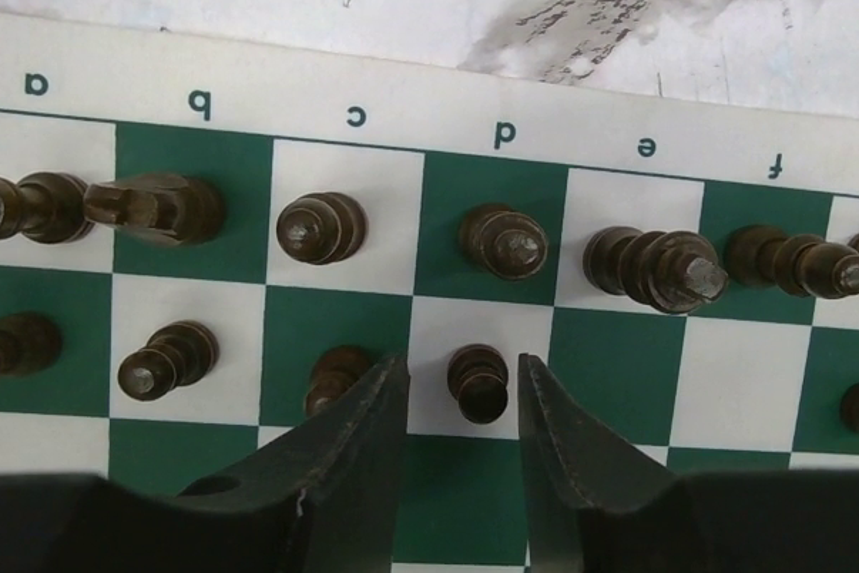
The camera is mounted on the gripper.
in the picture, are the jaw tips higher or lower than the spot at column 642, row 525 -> higher
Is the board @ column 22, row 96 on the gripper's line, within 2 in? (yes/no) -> no
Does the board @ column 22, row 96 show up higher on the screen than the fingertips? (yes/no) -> yes
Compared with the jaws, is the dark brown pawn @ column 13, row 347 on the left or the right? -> left
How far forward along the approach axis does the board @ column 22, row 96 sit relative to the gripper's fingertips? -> about 4.7 cm
